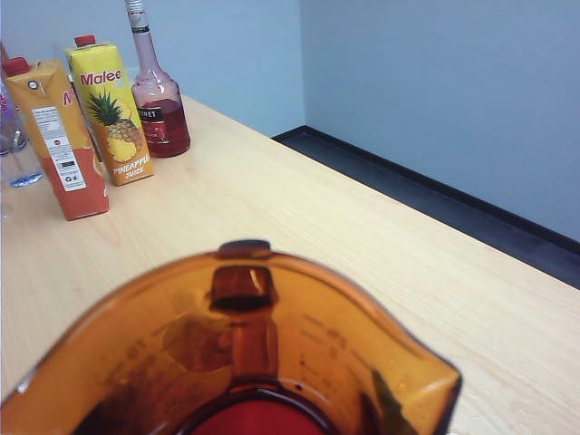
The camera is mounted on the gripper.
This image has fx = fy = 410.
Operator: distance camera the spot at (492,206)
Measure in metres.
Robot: About 1.90 m.
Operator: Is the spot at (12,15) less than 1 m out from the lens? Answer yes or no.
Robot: No.
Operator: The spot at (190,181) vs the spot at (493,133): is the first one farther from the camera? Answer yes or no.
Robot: No.
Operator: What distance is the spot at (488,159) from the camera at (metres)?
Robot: About 1.80 m.
